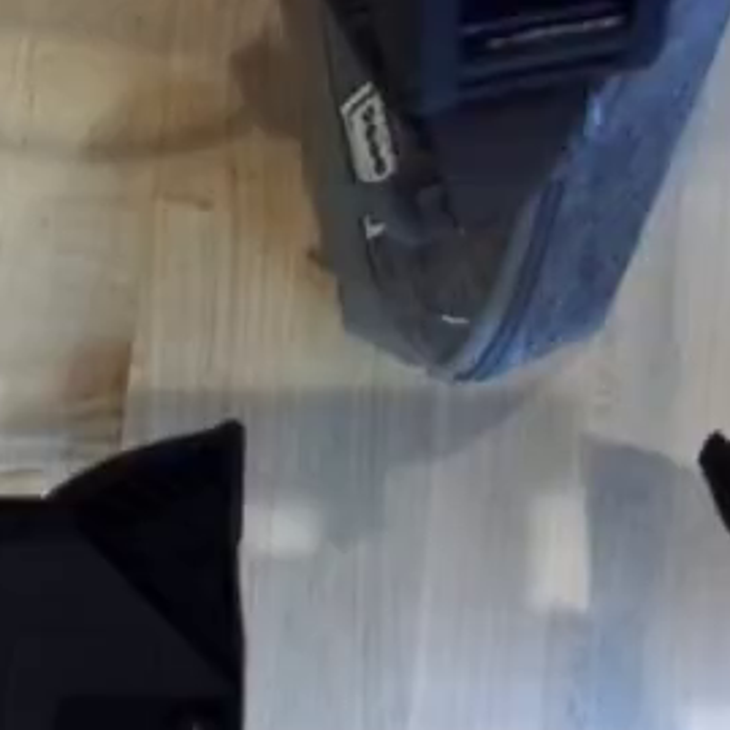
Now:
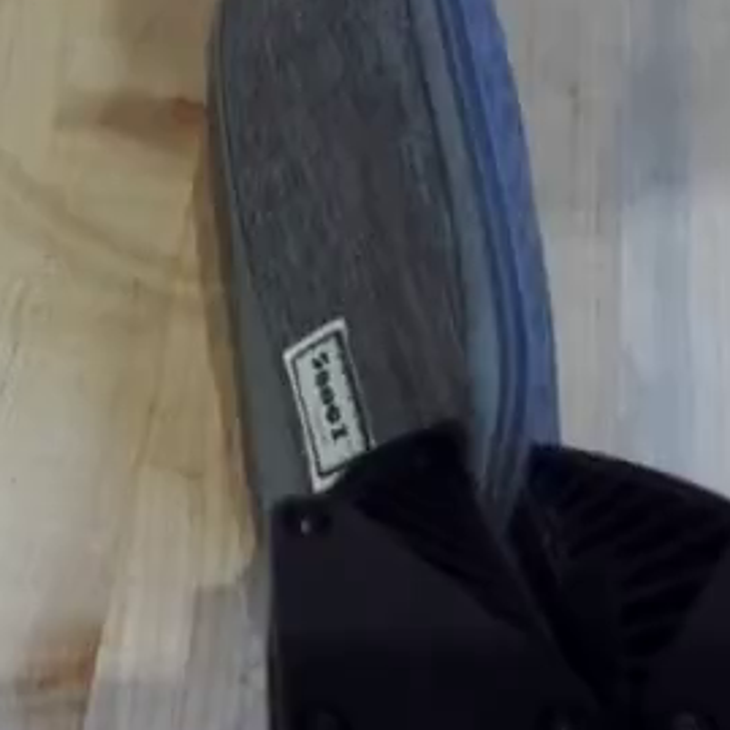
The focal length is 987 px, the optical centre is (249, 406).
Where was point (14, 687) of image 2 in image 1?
[62, 399]
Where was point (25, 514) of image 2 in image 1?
[56, 253]
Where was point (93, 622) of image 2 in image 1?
[123, 342]
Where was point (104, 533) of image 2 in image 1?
[126, 264]
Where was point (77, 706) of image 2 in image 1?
[116, 413]
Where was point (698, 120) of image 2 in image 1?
out of view
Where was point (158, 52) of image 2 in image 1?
out of view
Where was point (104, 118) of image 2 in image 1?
out of view
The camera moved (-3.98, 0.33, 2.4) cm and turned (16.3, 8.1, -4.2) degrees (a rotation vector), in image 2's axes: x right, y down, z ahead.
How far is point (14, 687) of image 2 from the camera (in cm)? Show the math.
Same point in image 1: (62, 399)
Lens distortion: small
Without the rotation = (62, 399) rotated by (-16.3, -8.1, 4.2) degrees = (-108, 672)
Parallax in x = -108 − 14 = -122 px
Pixels from centre = -108 − 249 = -357 px
Depth = (focal length × move right − pixels from centre × move ahead) / parallax = (987 × (-3.98) − (-357) × 2.4) / (-122) = (-3928.26 − (-856.8)) / (-122) = -3071.46 / (-122) = 25.2 cm
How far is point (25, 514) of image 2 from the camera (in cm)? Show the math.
Same point in image 1: (56, 253)
Lens distortion: small
Without the rotation = (56, 253) rotated by (-16.3, -8.1, 4.2) degrees = (-91, 516)
Parallax in x = -91 − 25 = -116 px
Pixels from centre = -91 − 249 = -340 px
Depth = (focal length × move right − pixels from centre × move ahead) / parallax = (987 × (-3.98) − (-340) × 2.4) / (-116) = (-3928.26 − (-816)) / (-116) = -3112.26 / (-116) = 26.8 cm
